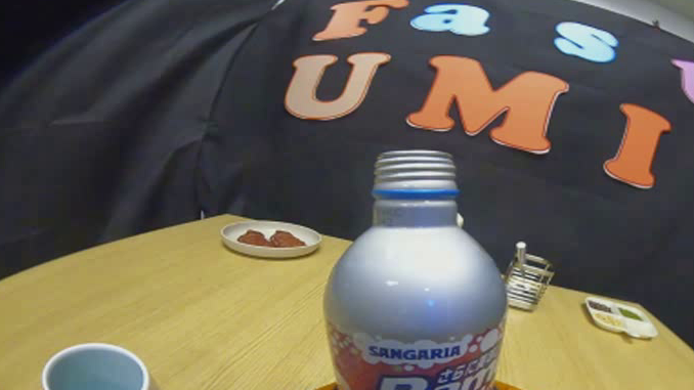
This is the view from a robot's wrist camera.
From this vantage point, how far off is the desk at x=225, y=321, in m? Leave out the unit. 0.335
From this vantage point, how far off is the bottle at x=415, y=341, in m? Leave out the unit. 0.084
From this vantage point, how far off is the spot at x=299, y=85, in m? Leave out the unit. 1.007
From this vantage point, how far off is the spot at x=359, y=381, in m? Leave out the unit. 0.094
